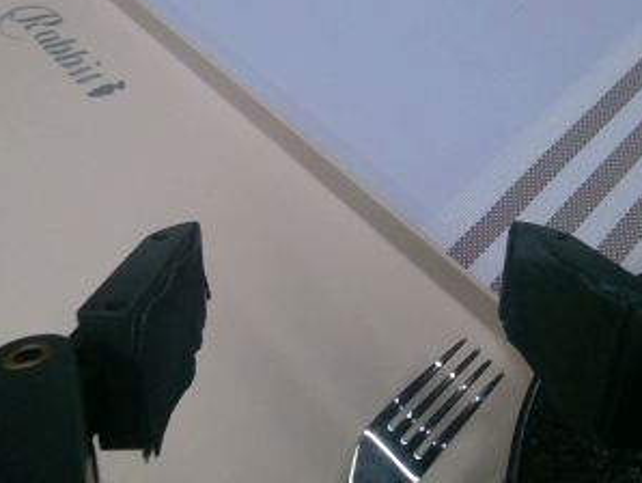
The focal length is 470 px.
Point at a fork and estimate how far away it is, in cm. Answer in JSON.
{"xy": [401, 445], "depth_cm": 17.0}
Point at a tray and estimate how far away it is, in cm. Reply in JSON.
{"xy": [59, 134], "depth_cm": 23.7}
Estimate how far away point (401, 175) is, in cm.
22.9
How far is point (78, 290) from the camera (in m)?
0.199
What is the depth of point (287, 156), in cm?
22.7
